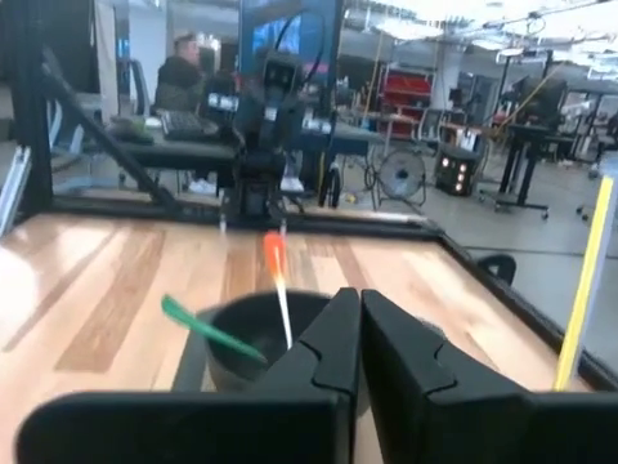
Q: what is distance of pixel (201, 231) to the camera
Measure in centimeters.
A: 73.6
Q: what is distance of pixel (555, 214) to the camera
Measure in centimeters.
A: 531.8
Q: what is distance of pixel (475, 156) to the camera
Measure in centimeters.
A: 518.0
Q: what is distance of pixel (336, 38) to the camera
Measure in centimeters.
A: 103.8
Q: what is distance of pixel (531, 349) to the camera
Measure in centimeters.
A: 50.1
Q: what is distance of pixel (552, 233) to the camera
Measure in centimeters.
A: 456.0
